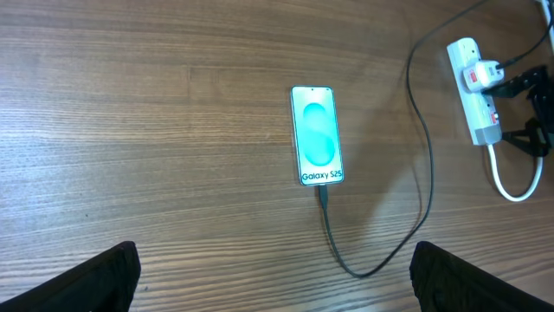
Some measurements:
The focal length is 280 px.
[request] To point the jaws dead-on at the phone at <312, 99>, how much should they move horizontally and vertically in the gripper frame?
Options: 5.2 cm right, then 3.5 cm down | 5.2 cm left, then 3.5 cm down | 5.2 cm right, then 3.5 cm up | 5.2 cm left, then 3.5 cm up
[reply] 5.2 cm right, then 3.5 cm down
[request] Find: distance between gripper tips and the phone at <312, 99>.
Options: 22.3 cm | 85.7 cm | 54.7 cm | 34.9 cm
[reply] 34.9 cm
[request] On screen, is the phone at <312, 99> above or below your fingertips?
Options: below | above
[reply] above
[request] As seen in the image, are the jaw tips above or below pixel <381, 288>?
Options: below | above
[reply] above
